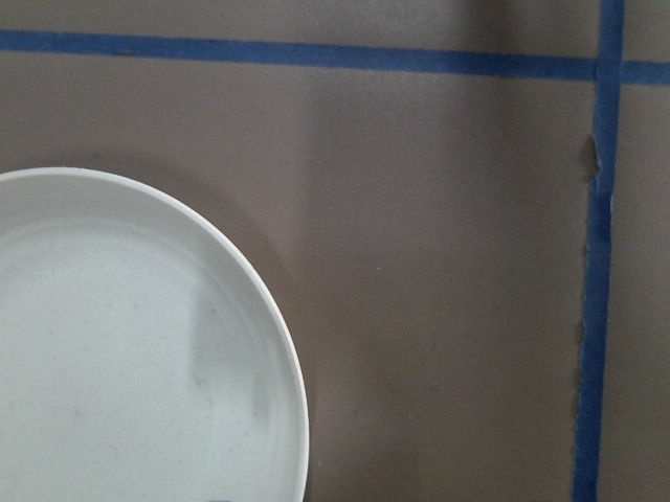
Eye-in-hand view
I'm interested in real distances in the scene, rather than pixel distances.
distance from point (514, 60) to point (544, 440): 15.9 cm
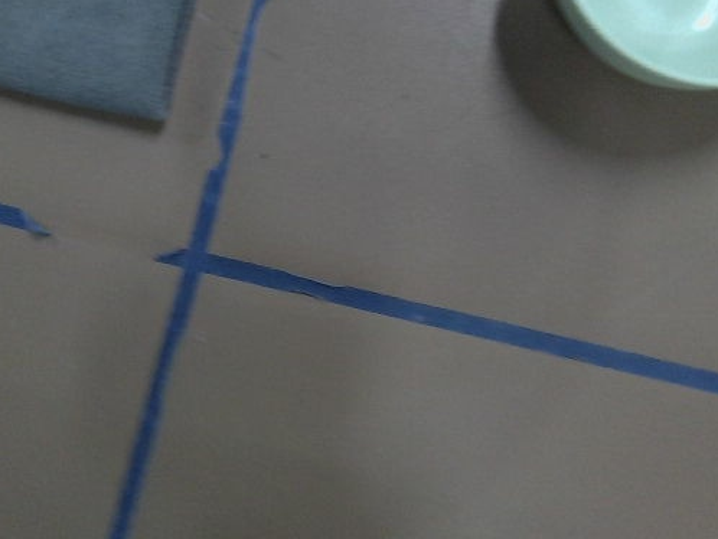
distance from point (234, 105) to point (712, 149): 23.1 cm
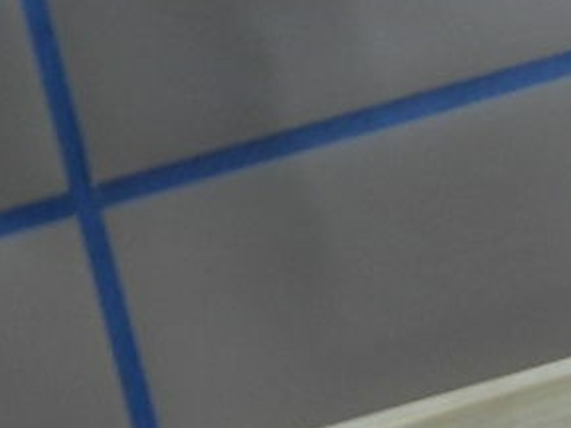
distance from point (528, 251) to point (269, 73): 12.3 cm
